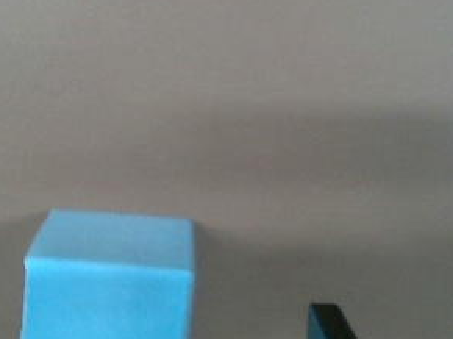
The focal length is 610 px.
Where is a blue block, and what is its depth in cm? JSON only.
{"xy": [107, 303], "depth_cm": 21.3}
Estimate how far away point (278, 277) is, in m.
0.28
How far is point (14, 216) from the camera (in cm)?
27.1
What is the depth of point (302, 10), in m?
0.26
